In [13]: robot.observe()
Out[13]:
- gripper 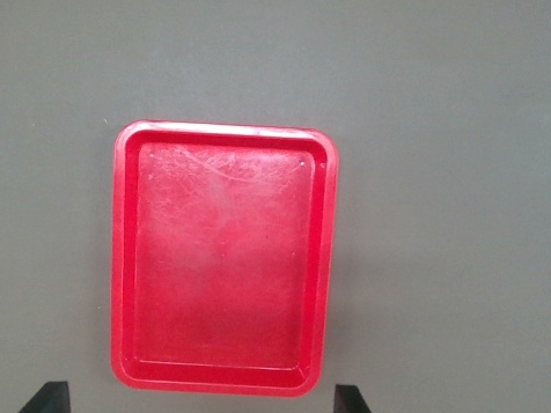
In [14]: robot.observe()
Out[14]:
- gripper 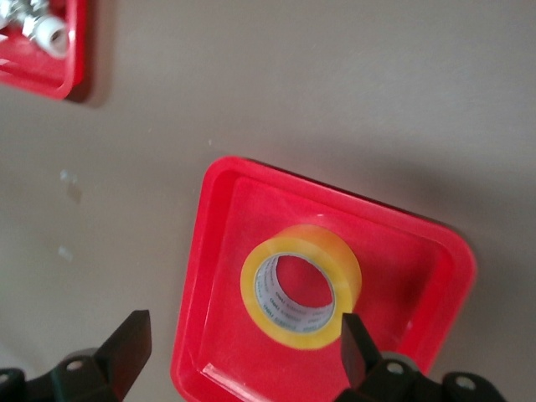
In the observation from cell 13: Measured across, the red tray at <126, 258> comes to 267 mm.
